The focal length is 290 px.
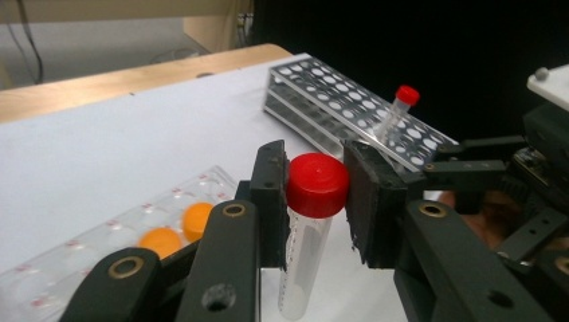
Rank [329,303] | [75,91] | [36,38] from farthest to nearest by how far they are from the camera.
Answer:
[36,38], [75,91], [329,303]

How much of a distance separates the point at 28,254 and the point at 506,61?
1.07 m

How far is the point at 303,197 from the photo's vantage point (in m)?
0.10

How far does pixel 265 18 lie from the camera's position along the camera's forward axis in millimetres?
1475

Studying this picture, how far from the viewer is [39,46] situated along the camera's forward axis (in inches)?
66.00

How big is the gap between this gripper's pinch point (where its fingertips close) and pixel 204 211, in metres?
0.07

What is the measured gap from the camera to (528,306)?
4.5cm

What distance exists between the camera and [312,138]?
1.326 ft

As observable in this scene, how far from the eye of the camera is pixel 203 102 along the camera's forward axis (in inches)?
17.22

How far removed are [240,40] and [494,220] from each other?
77.37 inches

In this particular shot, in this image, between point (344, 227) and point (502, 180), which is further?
point (344, 227)

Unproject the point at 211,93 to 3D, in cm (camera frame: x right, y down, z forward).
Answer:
(-11.5, -10.7, 46.0)

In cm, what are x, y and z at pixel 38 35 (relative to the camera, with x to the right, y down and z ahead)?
(-149.6, -76.4, 175.9)

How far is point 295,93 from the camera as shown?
43.2 centimetres

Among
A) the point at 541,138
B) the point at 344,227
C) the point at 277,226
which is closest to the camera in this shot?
the point at 277,226

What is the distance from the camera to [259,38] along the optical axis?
5.090ft

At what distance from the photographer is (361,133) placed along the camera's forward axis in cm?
34.4

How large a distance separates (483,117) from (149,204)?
1.01 metres

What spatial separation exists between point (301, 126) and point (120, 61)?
1769 millimetres

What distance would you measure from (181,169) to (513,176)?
304mm

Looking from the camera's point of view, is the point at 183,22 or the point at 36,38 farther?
the point at 183,22

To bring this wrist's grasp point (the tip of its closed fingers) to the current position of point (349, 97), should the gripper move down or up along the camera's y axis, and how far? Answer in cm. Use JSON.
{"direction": "up", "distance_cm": 8.9}

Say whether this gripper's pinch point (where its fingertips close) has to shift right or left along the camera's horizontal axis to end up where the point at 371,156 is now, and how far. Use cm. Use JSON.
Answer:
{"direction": "right", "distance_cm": 1.9}

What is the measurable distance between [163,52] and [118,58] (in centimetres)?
27.9

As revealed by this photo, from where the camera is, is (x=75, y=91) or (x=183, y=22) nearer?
(x=75, y=91)

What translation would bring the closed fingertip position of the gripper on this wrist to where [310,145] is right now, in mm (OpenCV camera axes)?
(28, -24, 306)

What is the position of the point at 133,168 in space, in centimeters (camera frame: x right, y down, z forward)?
(-16.6, 0.8, 32.0)
